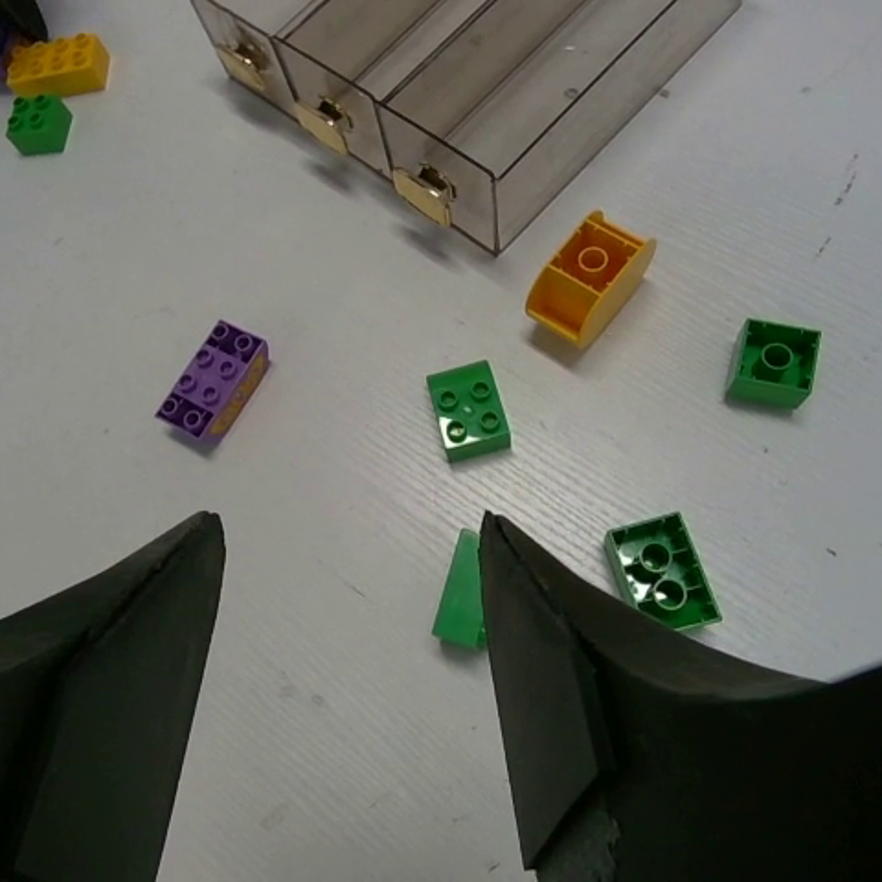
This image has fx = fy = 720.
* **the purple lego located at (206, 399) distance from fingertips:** 23.7 cm.
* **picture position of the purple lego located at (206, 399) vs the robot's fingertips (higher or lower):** Higher.
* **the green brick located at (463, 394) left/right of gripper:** Right.
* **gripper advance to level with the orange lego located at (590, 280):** 19.2 cm.
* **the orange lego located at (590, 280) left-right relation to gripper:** Right.
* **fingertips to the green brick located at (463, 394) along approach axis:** 15.8 cm.
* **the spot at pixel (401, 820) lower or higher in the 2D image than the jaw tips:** Lower.
